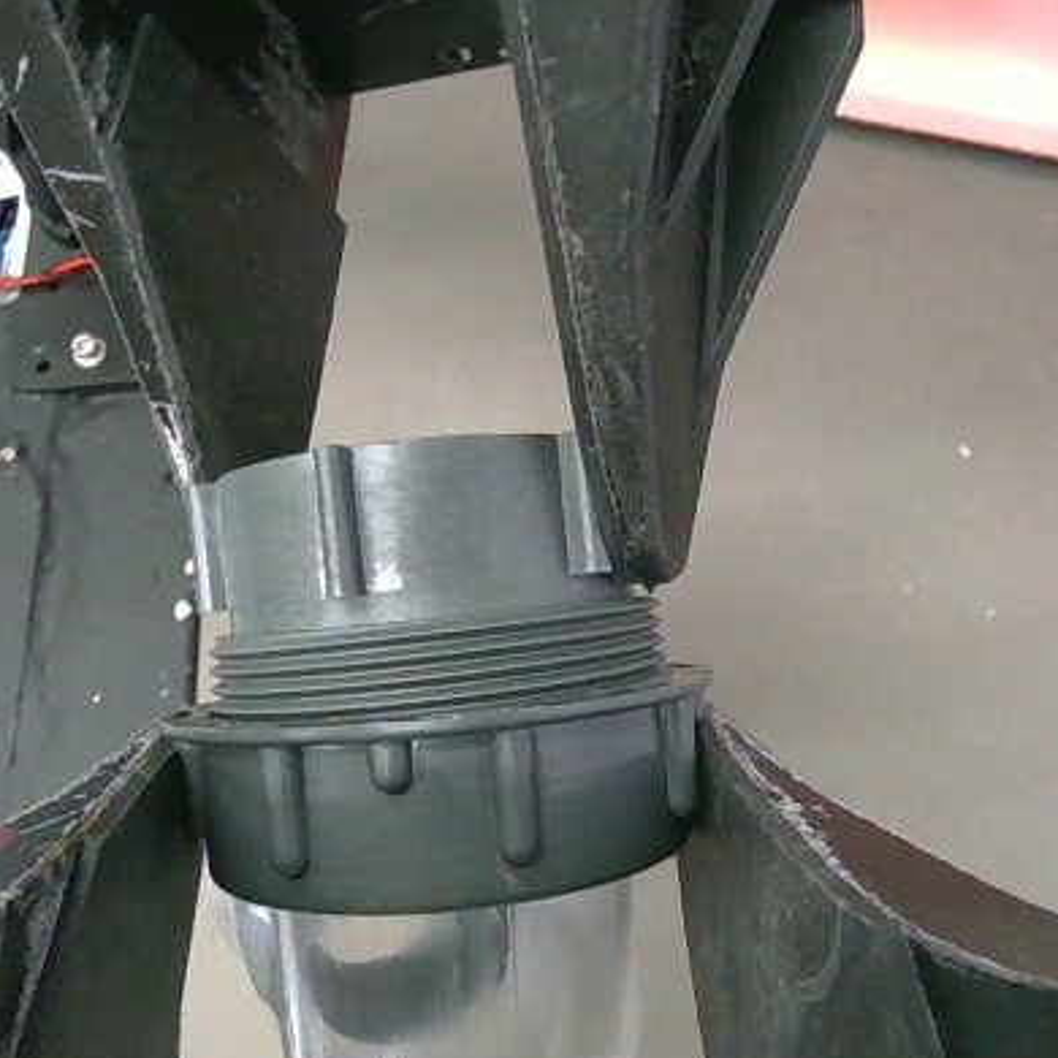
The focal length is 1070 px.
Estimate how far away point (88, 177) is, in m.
0.123
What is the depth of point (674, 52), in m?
0.106
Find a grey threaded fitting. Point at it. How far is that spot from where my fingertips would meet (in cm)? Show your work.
Where the fingertips would meet: at (447, 731), depth ~ 14.9 cm
Grey threaded fitting: at (454, 714), depth ~ 10.9 cm
Ahead = object depth - fingertip depth = 10.9 - 14.9 = -4.0 cm
Right of the fingertips ~ 0.2 cm
Down from the fingertips ~ -0.7 cm
Distance = sqrt(ahead**2 + right**2 + down**2) = sqrt((-4.0)**2 + 0.2**2 + (-0.7)**2) = 4.1 cm
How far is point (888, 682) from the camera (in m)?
0.362
